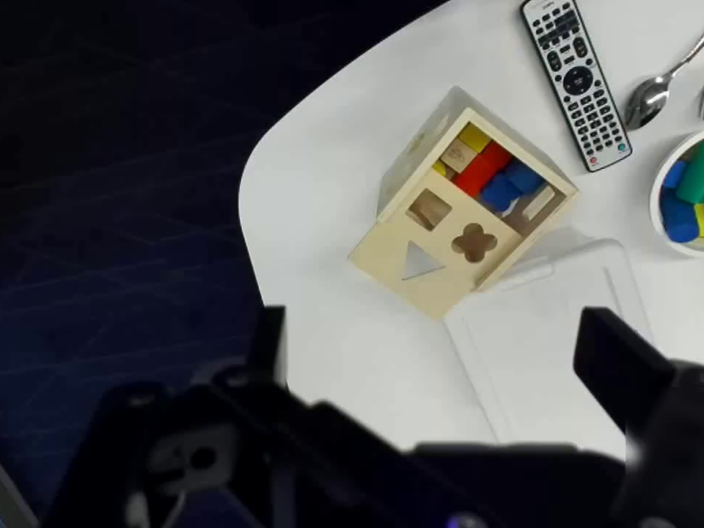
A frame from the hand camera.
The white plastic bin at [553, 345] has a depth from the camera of 24.7 in.
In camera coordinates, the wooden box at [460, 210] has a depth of 22.8 in.
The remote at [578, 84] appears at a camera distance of 23.8 in.
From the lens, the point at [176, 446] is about 4.3 in away.
